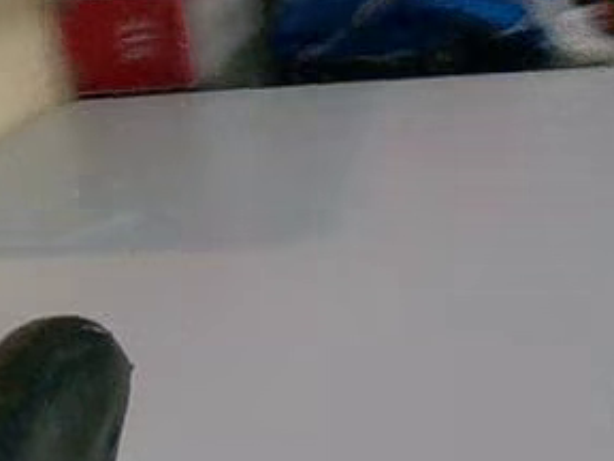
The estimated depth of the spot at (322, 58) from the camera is 98 centimetres.
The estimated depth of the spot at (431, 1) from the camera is 90 centimetres.
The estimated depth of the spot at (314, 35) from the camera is 97 centimetres.
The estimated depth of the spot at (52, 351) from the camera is 9 centimetres.
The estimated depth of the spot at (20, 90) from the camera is 86 centimetres.
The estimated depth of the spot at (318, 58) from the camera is 98 centimetres.
